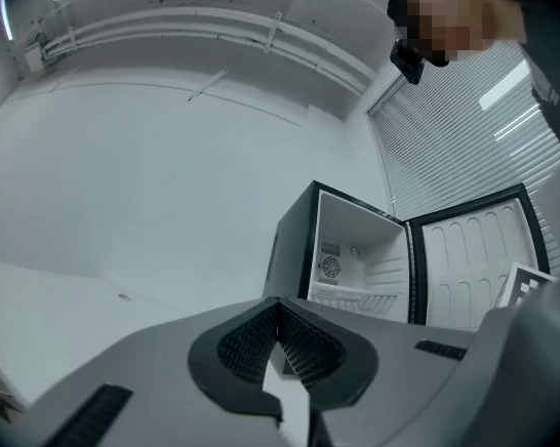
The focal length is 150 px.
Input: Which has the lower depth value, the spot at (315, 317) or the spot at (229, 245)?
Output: The spot at (315, 317)
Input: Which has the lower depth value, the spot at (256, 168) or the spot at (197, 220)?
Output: The spot at (197, 220)
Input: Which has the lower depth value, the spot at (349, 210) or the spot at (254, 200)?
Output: The spot at (349, 210)
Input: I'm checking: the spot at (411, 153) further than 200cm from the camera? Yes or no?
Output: No
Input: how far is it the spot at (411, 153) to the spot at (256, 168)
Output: 85.9cm
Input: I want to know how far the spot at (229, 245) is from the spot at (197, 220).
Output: 18.5cm
